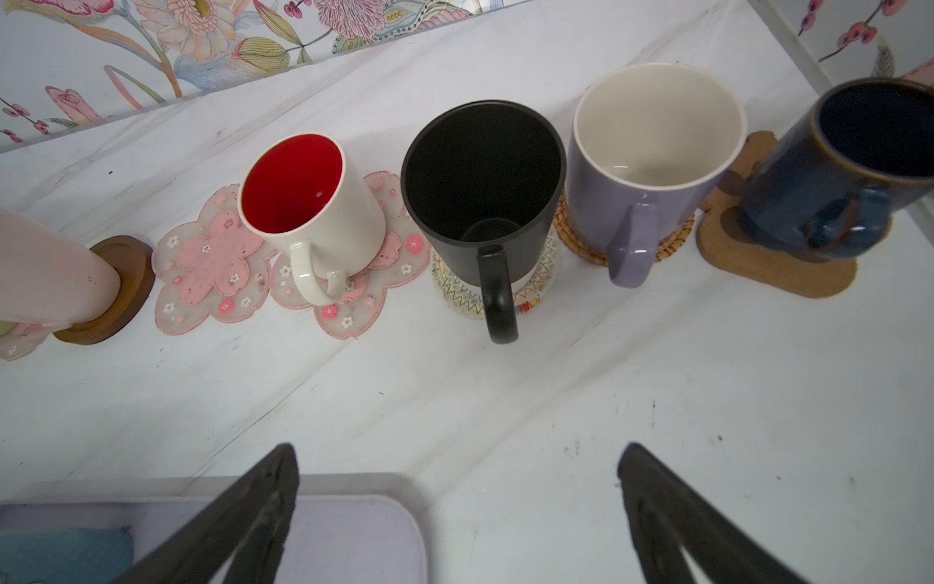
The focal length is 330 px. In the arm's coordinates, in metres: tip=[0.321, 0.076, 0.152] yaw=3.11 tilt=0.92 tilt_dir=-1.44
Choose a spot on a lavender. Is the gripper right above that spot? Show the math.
Lavender: at (652, 146)
Spot straight below the gripper: (493, 448)
Error right in the picture: about 0.129 m
Error up in the picture: about 0.185 m
Picture right, in the arm's axes = (cos(yaw), sin(yaw)) = (cos(3.11), sin(3.11)) = (-1.000, 0.032)
Picture up, in the arm's axes = (-sin(yaw), cos(yaw)) = (-0.032, -1.000)
Move = error right * picture right + error up * picture up = 0.129 * (-1.000, 0.032) + 0.185 * (-0.032, -1.000) = (-0.135, -0.181) m
Goal = tip + move = (0.321, 0.076) + (-0.135, -0.181) = (0.186, -0.105) m
Length of the move = sqrt((-0.135)^2 + (-0.181)^2) = 0.226 m
Lined up (within 0.02 m)? 0.226 >= 0.02, so no
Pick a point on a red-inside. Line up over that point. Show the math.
Red-inside: at (308, 202)
Spot straight below the gripper: (493, 448)
Error right in the picture: about -0.146 m
Error up in the picture: about 0.178 m
Picture right, in the arm's axes = (cos(yaw), sin(yaw)) = (cos(3.11), sin(3.11)) = (-1.000, 0.032)
Picture up, in the arm's axes = (-sin(yaw), cos(yaw)) = (-0.032, -1.000)
Move = error right * picture right + error up * picture up = -0.146 * (-1.000, 0.032) + 0.178 * (-0.032, -1.000) = (0.140, -0.183) m
Goal = tip + move = (0.321, 0.076) + (0.140, -0.183) = (0.461, -0.107) m
Length of the move = sqrt(0.140^2 + (-0.183)^2) = 0.230 m
Already lined up (within 0.02 m)? 0.230 >= 0.02, so no
